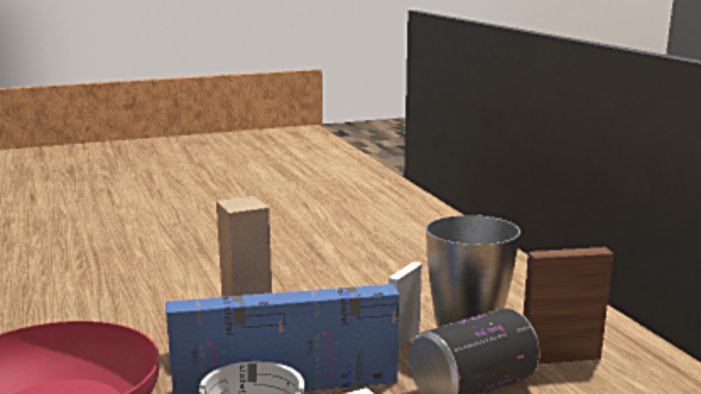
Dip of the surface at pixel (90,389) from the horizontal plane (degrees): 1
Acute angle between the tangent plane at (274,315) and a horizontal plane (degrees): 90
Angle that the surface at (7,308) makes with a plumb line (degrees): 90
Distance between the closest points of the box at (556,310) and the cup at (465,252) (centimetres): 1.8
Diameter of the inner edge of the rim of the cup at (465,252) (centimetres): 9.6
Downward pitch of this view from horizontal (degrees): 16
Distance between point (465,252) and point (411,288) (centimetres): 8.8
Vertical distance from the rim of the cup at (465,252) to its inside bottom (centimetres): 12.5
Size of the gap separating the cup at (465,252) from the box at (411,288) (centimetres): 0.8
